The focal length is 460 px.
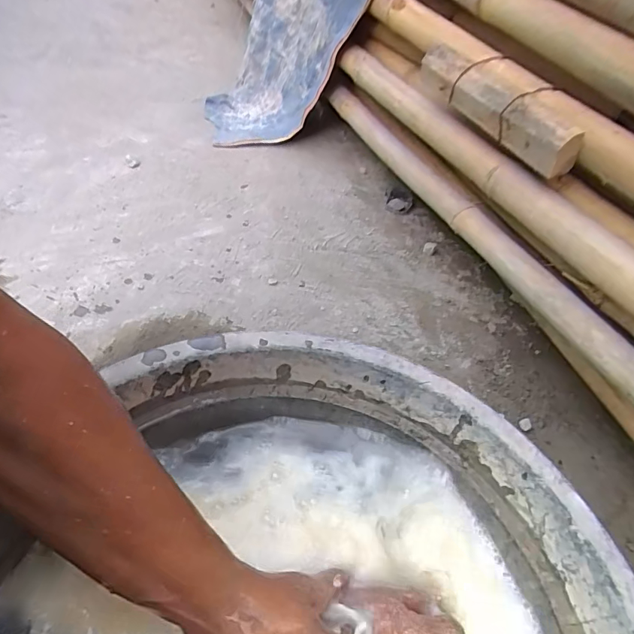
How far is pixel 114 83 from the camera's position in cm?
153.0

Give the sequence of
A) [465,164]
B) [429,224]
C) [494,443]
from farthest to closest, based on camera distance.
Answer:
1. [429,224]
2. [465,164]
3. [494,443]

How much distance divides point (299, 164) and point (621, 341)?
81.6 cm

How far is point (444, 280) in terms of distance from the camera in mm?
910

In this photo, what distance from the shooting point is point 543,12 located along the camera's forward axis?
579 millimetres

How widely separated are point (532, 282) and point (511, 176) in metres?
0.149

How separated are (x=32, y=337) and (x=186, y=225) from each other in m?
0.711

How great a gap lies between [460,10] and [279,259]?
1.690 ft

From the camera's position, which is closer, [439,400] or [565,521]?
[565,521]

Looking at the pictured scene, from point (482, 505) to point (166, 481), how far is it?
0.297 meters

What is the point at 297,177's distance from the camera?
1.091 meters

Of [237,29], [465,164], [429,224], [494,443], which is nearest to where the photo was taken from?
[494,443]

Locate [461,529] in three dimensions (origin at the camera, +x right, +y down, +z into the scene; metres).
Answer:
(0.139, 0.203, 0.440)

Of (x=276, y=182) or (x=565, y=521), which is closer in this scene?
(x=565, y=521)

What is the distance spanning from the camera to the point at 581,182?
0.594 m

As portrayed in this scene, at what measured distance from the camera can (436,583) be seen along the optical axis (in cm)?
41.9

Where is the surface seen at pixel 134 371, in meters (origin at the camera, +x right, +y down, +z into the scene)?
(-0.169, 0.050, 0.424)

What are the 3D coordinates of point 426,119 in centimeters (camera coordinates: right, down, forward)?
(19.1, -34.4, 80.1)

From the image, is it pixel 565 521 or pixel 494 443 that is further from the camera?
pixel 494 443

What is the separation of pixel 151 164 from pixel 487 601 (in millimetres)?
1108

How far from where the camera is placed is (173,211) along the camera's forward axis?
3.220 feet

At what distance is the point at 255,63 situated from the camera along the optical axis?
126.8cm

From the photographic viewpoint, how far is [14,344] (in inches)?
10.24
